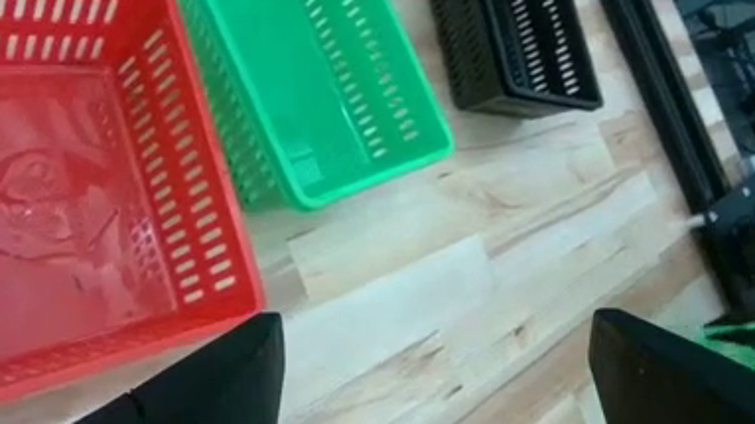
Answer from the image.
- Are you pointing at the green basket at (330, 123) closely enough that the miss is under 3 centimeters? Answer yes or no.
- No
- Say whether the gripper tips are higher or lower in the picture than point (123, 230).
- Lower
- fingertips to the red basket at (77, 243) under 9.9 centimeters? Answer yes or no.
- No
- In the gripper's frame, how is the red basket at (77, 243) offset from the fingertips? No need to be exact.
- 14 centimeters left / 4 centimeters down / 16 centimeters forward
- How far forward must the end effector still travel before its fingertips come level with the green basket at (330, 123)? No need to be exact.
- ~28 centimeters
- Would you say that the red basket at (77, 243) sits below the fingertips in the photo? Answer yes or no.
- No
